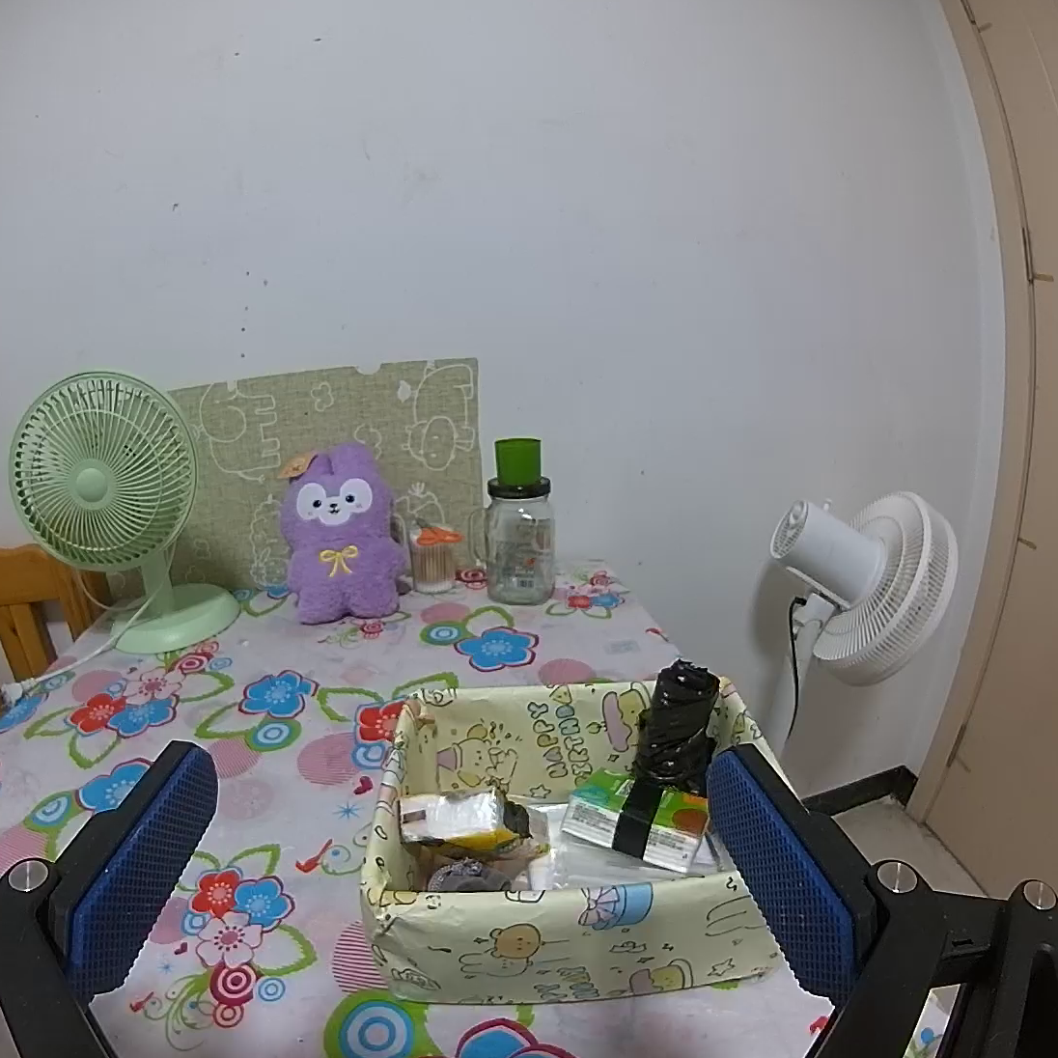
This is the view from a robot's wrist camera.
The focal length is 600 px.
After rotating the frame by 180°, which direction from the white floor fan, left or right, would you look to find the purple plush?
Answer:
Right
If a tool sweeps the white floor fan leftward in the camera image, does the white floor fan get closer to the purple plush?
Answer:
Yes
